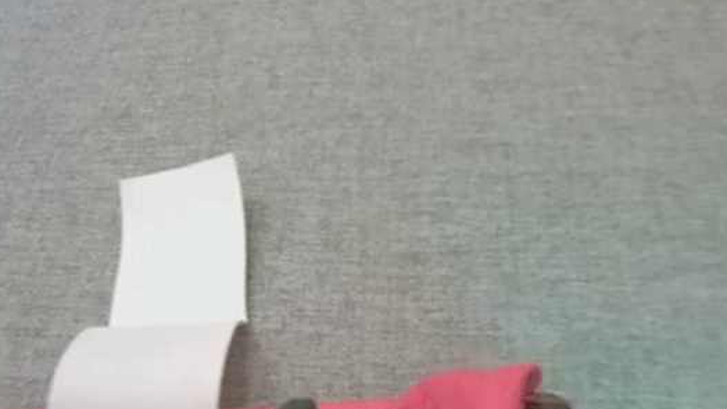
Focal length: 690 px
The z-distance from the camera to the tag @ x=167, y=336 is 0.12 meters.
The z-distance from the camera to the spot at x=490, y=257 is 0.12 meters.
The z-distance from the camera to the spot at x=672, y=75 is 0.15 meters.
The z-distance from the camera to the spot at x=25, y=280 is 0.14 meters.
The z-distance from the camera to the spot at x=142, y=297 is 0.13 meters.
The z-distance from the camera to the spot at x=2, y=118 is 0.17 meters.
